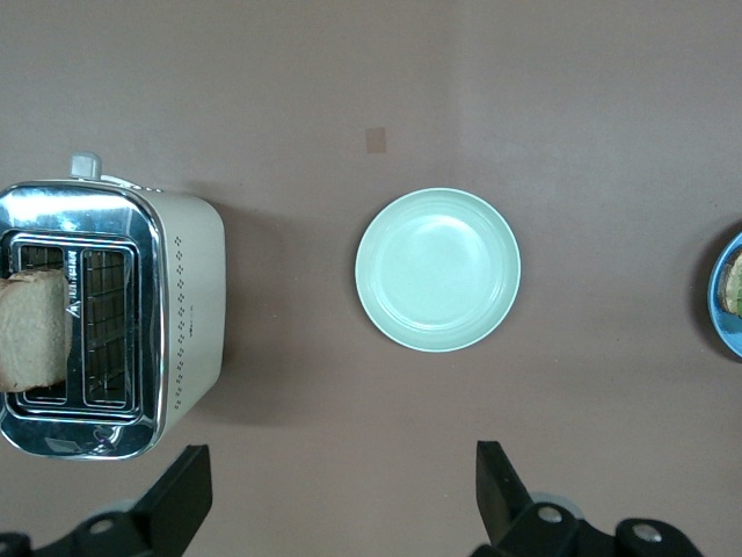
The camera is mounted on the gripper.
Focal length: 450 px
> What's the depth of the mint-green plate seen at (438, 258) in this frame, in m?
about 0.553 m
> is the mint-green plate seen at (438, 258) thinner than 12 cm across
no
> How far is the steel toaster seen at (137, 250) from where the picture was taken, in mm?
about 375 mm
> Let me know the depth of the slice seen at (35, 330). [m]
about 0.372 m
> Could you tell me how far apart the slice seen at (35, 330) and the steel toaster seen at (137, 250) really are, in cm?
about 10.8 cm
